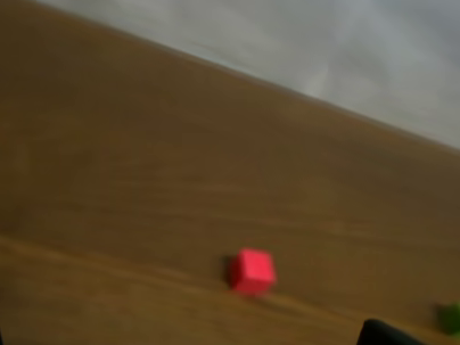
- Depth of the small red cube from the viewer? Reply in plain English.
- The camera sees the small red cube at a depth of 29.9 centimetres.
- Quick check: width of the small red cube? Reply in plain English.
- The estimated width of the small red cube is 3.5 centimetres.
